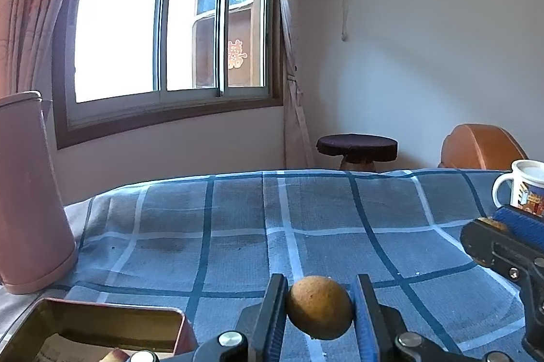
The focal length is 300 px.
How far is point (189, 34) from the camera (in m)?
1.387
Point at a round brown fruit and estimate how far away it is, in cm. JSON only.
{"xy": [319, 314], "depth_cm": 9.9}
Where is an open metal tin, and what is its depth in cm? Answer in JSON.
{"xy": [73, 320], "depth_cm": 16.7}
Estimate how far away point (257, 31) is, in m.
2.025
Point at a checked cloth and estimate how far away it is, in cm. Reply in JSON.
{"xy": [265, 221], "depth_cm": 37.3}
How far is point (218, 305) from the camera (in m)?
0.247
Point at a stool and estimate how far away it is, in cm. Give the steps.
Location: (357, 149)
Opposite edges: (317, 151), (397, 154)
Size in pixels = √((397 − 317)² + (154 − 151)²) = 80 px
Physical size ≈ 58.5 cm
Depth = focal length × physical size / size in pixels = 300 × 58.5 / 80 = 219.4 cm
